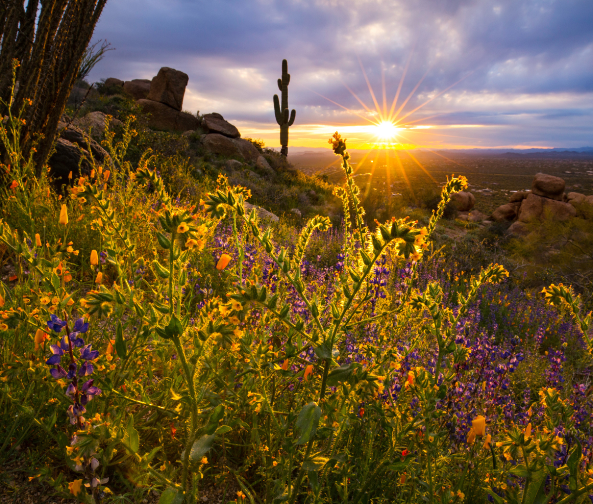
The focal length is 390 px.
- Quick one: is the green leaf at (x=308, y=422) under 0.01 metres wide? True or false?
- false
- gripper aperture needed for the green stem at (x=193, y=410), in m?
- Close to 0.007 metres.
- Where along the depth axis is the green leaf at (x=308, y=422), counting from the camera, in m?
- The depth is 0.539 metres.
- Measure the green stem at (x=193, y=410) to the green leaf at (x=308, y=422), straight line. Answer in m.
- They're about 0.158 metres apart.
